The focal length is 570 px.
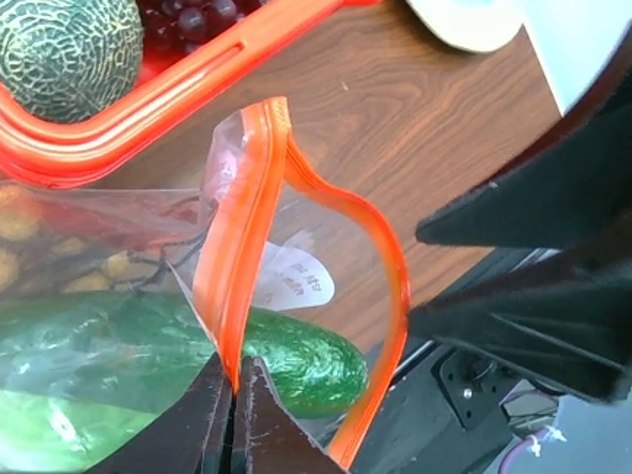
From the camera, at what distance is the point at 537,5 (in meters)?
0.70

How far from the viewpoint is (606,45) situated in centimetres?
67.2

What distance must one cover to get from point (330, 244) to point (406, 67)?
0.20 metres

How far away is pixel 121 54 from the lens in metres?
0.29

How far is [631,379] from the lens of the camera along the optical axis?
20.6cm

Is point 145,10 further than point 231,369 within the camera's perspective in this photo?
Yes

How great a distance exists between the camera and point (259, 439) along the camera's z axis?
0.284ft

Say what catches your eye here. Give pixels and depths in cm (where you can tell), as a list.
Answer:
- dark green cucumber (297, 353): 22.0 cm
- pale-green cabbage (29, 428)
- melon (35, 12): 25.1 cm
- red-orange zipper (244, 207): 13.5 cm

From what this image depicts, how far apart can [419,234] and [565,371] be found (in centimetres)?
9.1

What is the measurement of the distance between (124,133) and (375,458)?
39.4cm

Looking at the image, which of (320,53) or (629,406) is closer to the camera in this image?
(320,53)

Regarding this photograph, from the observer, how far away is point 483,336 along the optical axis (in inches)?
8.89

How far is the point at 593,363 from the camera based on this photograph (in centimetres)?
21.6

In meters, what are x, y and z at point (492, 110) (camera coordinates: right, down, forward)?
(0.183, -0.132, 0.617)

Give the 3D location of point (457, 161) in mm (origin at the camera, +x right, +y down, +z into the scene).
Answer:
(137, -74, 576)

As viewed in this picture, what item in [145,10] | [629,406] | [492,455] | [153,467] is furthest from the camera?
[629,406]

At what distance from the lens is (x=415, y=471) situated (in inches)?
19.02

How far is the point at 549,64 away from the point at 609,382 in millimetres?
592
